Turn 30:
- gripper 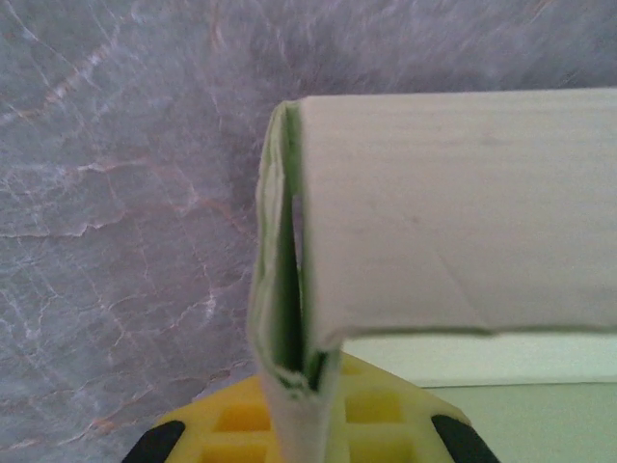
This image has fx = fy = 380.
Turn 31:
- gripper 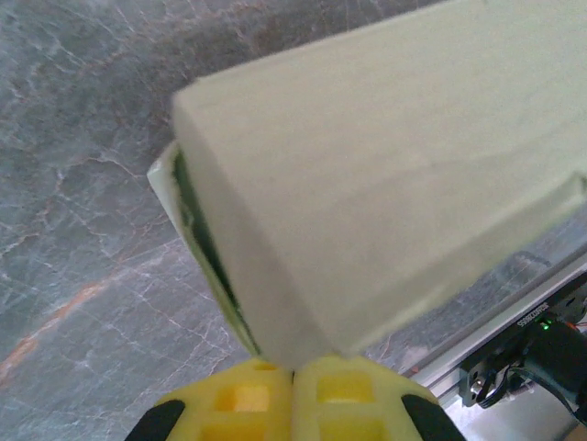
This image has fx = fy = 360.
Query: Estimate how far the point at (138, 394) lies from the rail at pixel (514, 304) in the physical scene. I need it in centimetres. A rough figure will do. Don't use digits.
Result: Thirty-four centimetres.
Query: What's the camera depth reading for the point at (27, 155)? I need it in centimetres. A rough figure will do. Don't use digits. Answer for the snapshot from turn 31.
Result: Twelve centimetres.
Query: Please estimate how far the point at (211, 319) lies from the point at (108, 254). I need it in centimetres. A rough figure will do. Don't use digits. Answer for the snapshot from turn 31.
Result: Six centimetres.
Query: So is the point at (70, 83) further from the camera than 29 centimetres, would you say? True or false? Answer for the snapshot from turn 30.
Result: False.
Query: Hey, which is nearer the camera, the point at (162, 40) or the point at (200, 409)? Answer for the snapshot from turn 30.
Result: The point at (200, 409).
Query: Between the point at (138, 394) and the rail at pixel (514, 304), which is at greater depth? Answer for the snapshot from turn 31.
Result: The rail at pixel (514, 304).
